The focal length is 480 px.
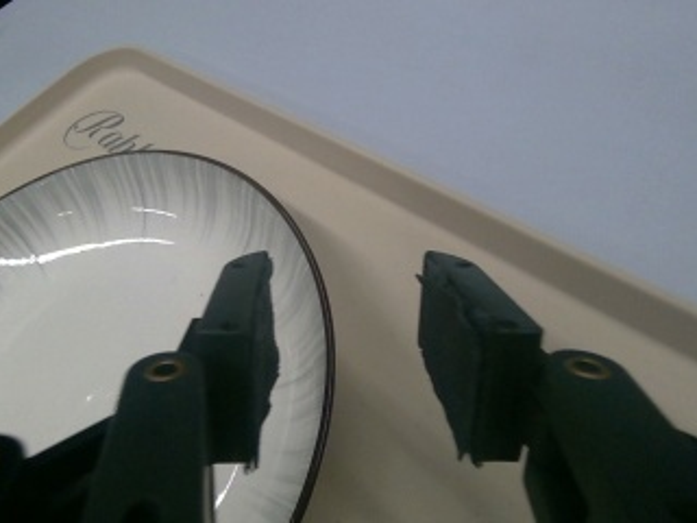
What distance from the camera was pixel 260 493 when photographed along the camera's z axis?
11.7cm

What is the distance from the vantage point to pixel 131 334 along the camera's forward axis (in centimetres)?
17.1

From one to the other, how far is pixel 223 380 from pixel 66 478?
24mm

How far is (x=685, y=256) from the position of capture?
15.3 cm

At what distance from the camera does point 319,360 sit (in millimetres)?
132

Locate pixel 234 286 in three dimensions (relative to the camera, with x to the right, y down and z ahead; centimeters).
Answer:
(-2.2, 0.5, 8.8)

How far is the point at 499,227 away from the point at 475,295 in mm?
75

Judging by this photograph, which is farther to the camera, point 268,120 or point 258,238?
point 268,120

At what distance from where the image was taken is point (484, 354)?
74mm

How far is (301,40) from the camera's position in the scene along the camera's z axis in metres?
0.254

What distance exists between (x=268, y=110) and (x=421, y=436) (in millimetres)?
146

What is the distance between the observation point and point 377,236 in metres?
0.172

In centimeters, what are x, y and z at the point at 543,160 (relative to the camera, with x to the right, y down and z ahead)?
(7.1, -3.7, 18.1)

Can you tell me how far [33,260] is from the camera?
0.598ft

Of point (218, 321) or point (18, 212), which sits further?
point (18, 212)

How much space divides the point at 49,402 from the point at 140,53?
19.7cm

